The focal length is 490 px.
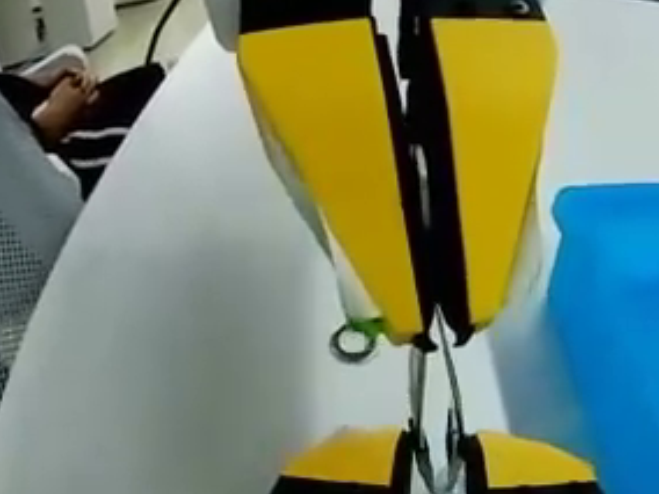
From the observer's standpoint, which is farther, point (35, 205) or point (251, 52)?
point (35, 205)

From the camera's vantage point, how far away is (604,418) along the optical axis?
5.38 inches

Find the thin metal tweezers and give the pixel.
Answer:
(451,393)

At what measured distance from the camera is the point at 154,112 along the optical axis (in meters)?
0.36

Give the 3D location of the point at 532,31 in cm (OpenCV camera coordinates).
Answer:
(3.5, -3.8, 7.5)

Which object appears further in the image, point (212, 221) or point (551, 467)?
point (212, 221)

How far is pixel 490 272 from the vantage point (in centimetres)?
6.5

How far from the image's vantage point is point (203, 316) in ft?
0.68

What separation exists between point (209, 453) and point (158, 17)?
3.61 m

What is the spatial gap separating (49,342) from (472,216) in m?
0.21

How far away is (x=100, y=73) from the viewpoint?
2413mm

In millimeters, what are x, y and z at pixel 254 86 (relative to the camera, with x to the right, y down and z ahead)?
(-13, -25, 76)

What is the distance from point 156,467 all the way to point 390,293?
135mm

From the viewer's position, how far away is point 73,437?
6.52 inches

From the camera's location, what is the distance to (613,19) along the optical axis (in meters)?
0.49

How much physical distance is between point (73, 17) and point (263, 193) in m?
3.33

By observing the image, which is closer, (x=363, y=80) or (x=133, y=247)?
(x=363, y=80)

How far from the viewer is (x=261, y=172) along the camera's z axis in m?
0.28
